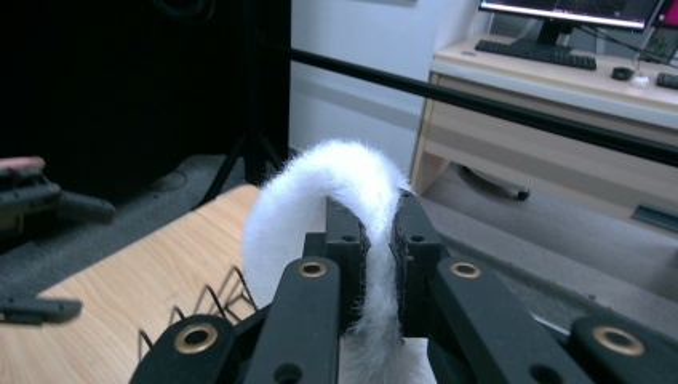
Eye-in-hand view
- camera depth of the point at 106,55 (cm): 125.1
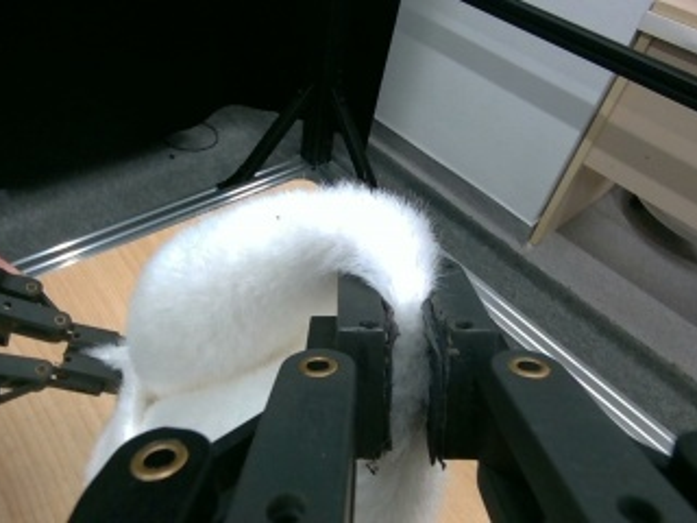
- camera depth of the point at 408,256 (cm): 10.4
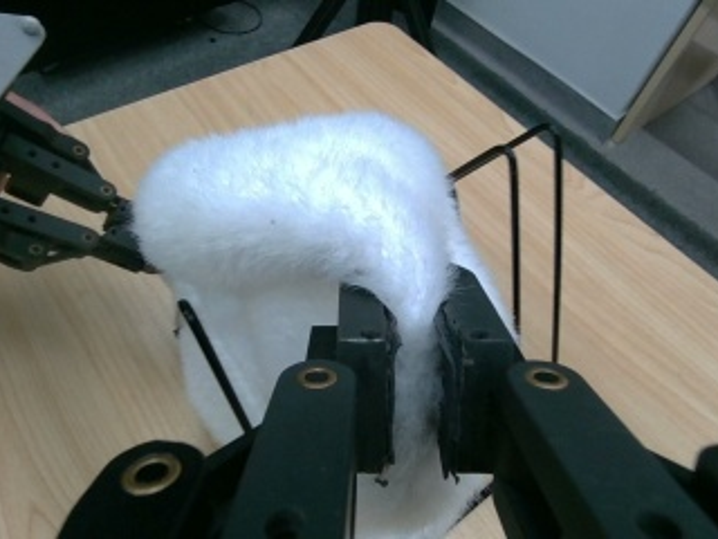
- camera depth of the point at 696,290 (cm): 37.8
